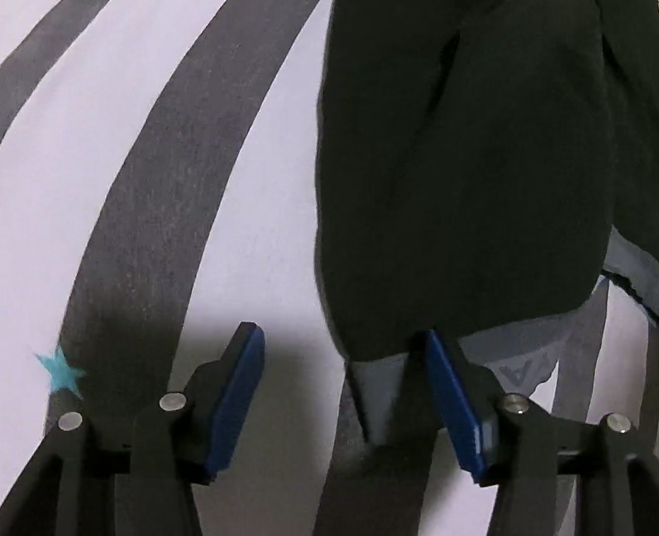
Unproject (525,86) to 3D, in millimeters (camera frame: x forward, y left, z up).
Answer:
(112, -74, 67)

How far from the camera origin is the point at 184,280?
12.0cm

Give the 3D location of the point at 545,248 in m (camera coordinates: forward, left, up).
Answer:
(0.114, -0.077, 0.005)

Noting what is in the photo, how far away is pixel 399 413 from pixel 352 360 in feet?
0.086

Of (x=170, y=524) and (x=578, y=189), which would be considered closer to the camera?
(x=170, y=524)

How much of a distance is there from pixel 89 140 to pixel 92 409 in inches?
4.01

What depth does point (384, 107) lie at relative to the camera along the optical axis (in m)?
0.127

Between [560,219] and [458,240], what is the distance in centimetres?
4.1

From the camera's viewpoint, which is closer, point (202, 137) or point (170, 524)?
point (170, 524)

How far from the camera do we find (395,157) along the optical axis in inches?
4.90

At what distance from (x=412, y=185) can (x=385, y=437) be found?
91mm

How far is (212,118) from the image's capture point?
0.425 ft

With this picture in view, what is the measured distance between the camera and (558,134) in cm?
11.1

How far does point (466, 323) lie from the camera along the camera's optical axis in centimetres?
12.0

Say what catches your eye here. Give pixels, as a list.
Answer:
- striped bed cover [58, 82]

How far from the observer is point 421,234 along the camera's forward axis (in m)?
0.120

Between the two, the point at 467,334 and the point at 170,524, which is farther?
the point at 467,334

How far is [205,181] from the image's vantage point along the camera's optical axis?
126mm
